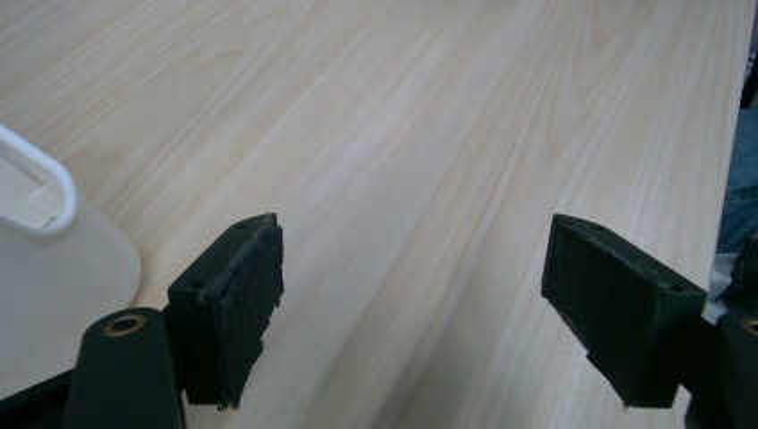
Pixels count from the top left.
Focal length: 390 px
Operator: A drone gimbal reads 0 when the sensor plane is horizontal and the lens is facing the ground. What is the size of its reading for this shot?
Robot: About 28°.
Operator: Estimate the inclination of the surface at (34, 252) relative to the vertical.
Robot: About 6°.
